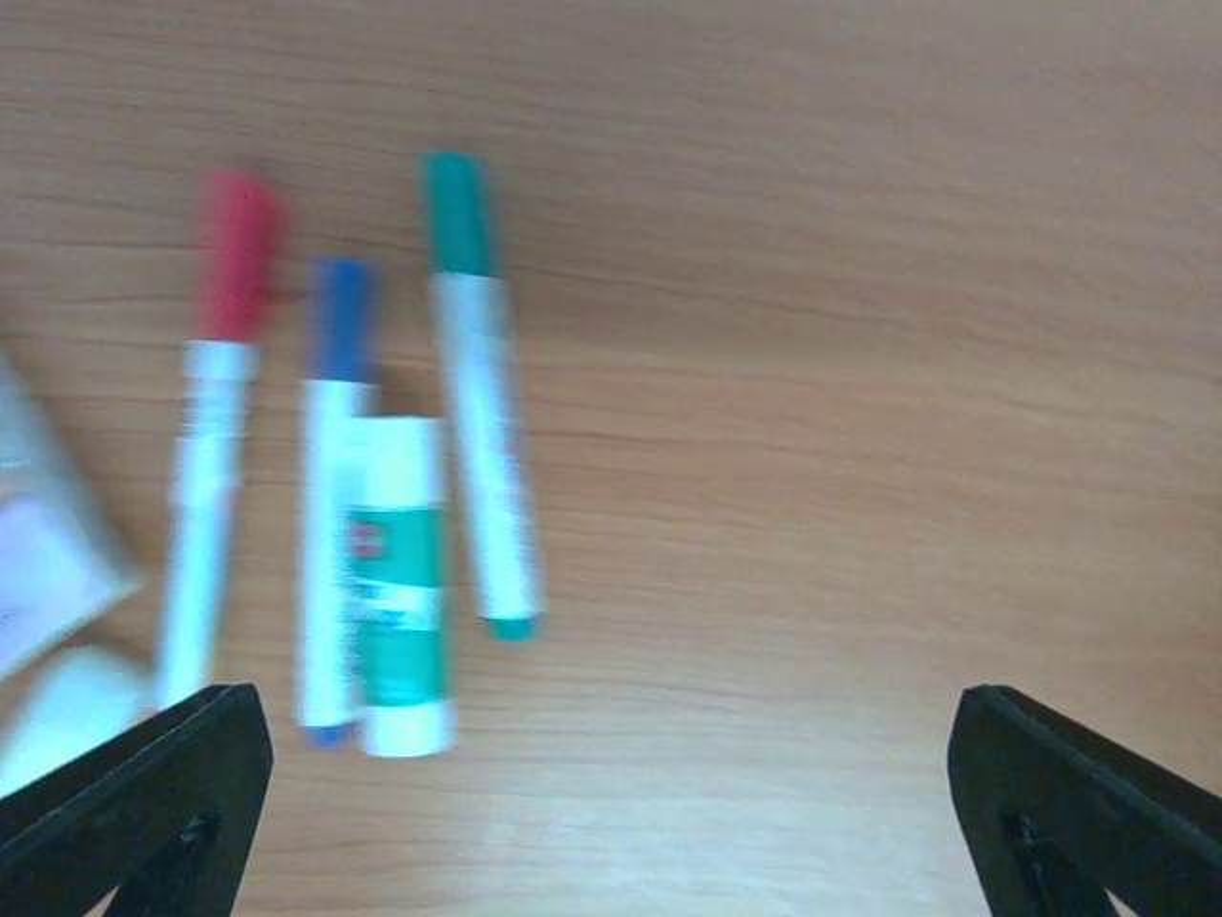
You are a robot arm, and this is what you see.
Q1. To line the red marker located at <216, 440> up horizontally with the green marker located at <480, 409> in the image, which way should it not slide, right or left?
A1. left

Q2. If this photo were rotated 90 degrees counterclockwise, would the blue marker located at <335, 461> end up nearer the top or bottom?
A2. bottom

